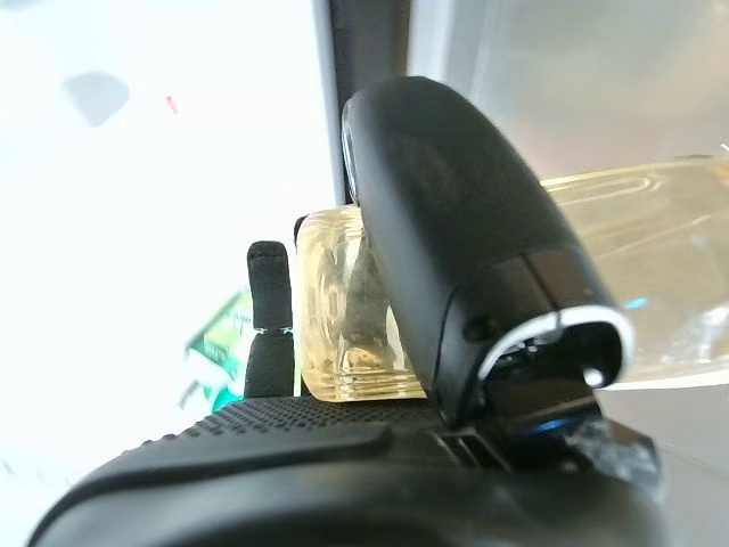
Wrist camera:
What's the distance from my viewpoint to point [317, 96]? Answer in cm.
28.8 cm
